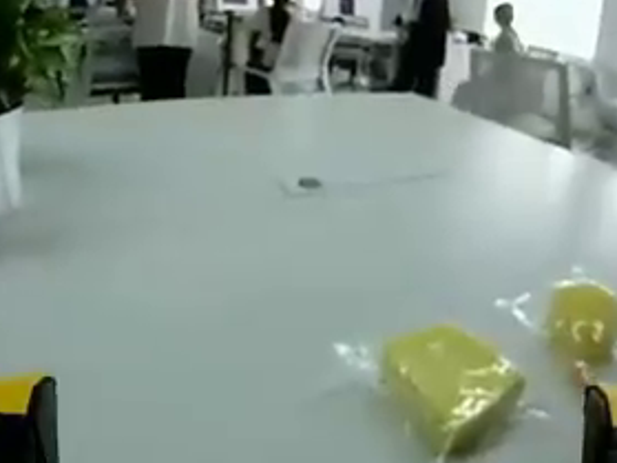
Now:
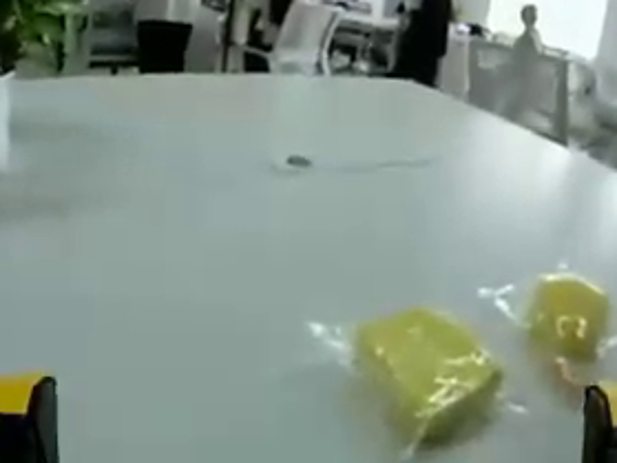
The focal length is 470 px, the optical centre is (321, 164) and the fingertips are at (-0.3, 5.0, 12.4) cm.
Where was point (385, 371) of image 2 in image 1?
[410, 387]
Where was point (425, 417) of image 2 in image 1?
[451, 429]
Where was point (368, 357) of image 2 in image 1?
[393, 375]
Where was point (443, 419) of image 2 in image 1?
[469, 430]
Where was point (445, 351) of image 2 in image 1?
[467, 363]
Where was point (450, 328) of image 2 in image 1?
[470, 341]
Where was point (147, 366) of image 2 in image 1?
[169, 394]
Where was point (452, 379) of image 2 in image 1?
[476, 390]
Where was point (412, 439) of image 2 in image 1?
[440, 451]
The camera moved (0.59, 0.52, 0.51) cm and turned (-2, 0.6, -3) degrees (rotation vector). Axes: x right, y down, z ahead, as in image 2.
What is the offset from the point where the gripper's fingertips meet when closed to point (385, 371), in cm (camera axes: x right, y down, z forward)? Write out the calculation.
In image 1: (410, 387)
Lens distortion: too large to triangulate
Depth by eye ≈ 27.6 cm
Right of the camera ≈ 4.1 cm
Down from the camera ≈ 13.1 cm
From the fingertips = (right, down, depth) − fingertips = (4.1, 13.1, 27.6) − (-0.3, 5.0, 12.4) = (4.4, 8.1, 15.2) cm
Would the fingertips close on that exact spot? no
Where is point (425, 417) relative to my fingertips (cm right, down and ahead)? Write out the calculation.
In image 1: (451, 429)
Lens distortion: too large to triangulate
Depth by eye ≈ 24.5 cm
Right of the camera ≈ 6.2 cm
Down from the camera ≈ 15.0 cm
From the fingertips = (right, down, depth) − fingertips = (6.2, 15.0, 24.5) − (-0.3, 5.0, 12.4) = (6.5, 10.0, 12.1) cm
Would the fingertips close on that exact spot? no
